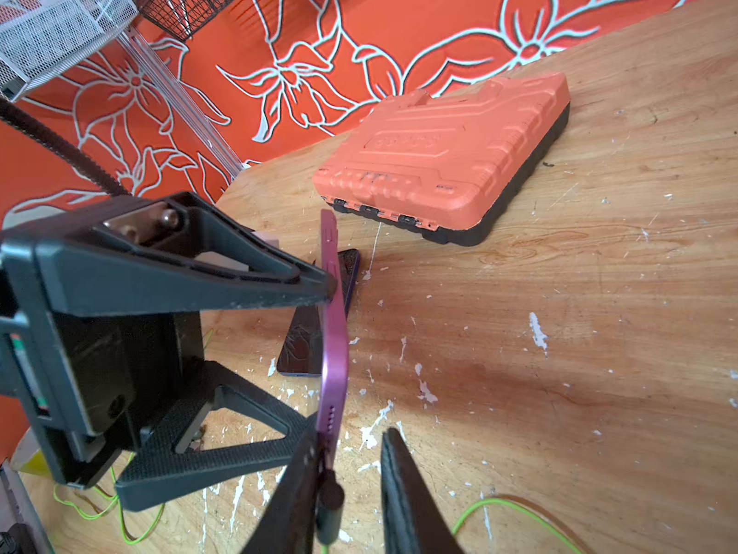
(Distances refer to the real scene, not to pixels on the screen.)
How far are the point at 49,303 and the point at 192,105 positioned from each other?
2.760 ft

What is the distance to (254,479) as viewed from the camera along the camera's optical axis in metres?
0.263

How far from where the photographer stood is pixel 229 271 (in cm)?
10.4

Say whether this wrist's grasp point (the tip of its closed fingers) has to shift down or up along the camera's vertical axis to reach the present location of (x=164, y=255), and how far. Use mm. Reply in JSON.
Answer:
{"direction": "up", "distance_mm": 55}

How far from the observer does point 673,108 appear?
0.957 ft

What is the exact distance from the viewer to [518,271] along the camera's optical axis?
0.874 feet

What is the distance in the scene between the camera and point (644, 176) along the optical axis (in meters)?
0.265

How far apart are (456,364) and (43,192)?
0.759m

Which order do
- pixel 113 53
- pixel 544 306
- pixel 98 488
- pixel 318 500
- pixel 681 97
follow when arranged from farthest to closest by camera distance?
pixel 113 53, pixel 98 488, pixel 681 97, pixel 544 306, pixel 318 500

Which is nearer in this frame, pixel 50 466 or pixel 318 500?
pixel 318 500

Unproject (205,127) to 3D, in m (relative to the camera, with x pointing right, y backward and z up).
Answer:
(-0.425, -0.770, 0.361)

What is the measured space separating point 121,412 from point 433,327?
217 mm

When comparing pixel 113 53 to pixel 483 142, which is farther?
pixel 113 53

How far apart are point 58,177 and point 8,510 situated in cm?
50.8

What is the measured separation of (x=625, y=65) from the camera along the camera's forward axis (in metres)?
0.358

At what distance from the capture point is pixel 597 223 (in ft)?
0.848

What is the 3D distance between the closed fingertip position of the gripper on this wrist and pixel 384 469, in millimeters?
14

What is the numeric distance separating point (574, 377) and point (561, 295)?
59mm

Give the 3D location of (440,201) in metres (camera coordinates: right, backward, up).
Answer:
(0.062, -0.278, 0.062)

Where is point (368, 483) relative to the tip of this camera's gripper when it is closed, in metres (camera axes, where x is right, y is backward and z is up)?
(0.004, -0.125, -0.086)

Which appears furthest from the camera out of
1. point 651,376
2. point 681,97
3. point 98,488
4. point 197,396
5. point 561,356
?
point 98,488

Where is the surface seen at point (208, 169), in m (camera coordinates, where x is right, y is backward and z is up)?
(-0.434, -0.803, 0.269)

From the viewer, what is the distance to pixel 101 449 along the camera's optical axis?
13.2 cm

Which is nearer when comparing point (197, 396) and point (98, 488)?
point (197, 396)

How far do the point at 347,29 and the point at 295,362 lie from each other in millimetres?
530

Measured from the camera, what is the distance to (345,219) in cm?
43.9

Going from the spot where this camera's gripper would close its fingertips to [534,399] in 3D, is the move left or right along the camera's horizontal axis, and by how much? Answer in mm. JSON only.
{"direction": "right", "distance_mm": 110}
